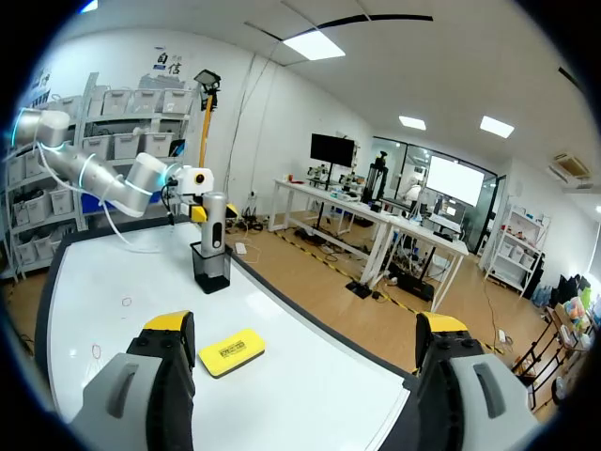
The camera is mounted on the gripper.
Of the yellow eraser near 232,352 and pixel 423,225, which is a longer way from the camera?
pixel 423,225

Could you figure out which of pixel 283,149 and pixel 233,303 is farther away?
pixel 283,149

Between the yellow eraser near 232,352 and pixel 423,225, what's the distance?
1.98 m

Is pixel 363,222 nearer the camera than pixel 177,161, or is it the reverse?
pixel 177,161

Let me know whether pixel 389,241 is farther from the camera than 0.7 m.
yep

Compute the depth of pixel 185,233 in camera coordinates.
0.63 m

